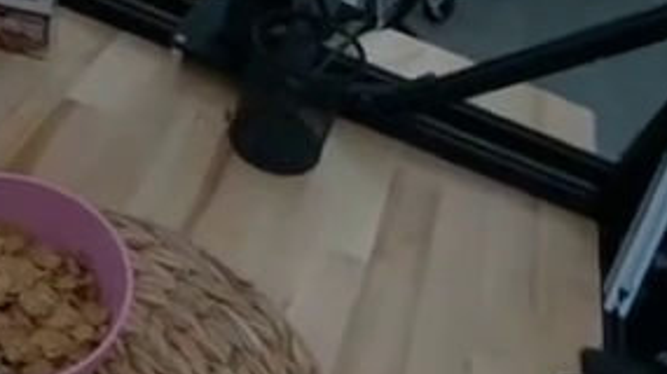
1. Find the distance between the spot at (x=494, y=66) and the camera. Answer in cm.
The spot at (x=494, y=66) sits about 67.1 cm away.
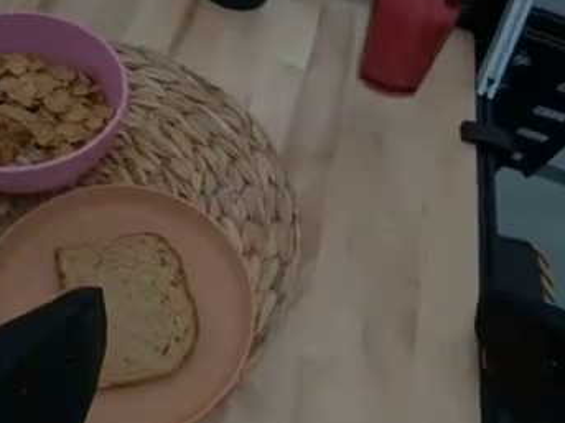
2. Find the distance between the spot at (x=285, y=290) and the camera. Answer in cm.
The spot at (x=285, y=290) sits about 42.5 cm away.
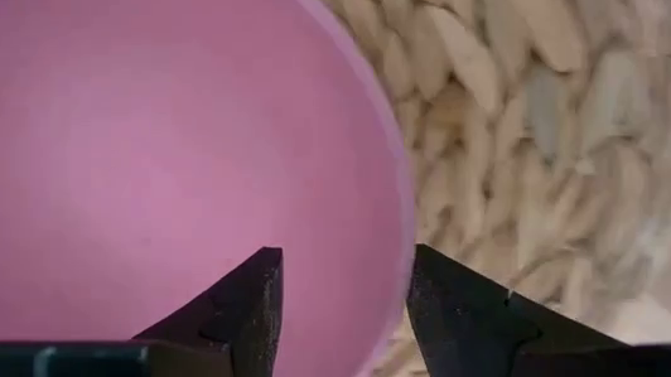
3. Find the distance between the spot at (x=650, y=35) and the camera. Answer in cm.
The spot at (x=650, y=35) sits about 12.8 cm away.
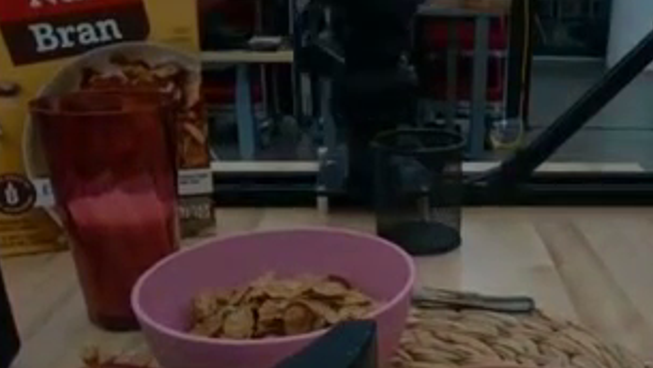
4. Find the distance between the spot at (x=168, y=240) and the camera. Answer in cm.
The spot at (x=168, y=240) sits about 52.7 cm away.
